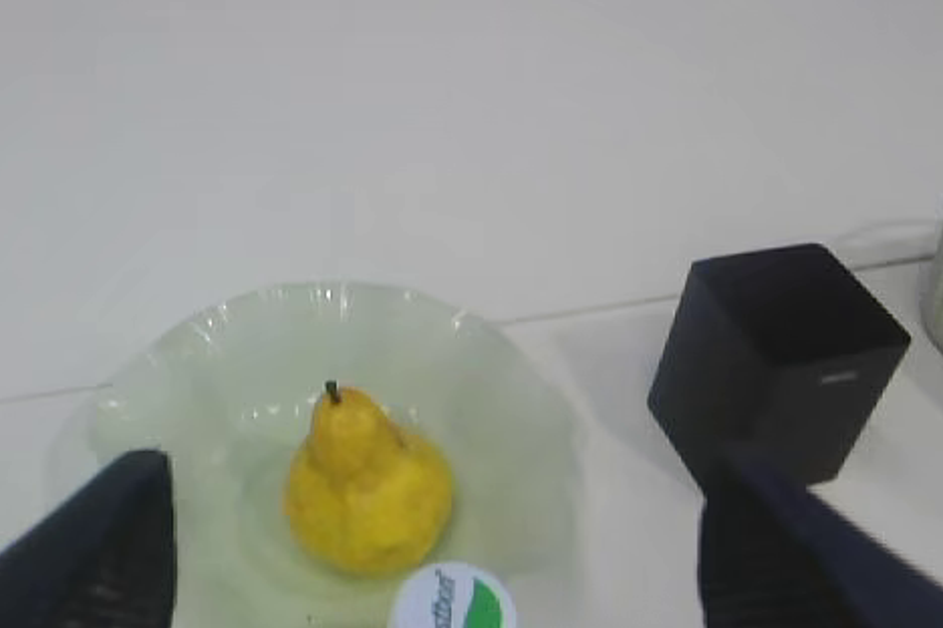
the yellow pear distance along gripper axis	9.9 in
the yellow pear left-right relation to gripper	left
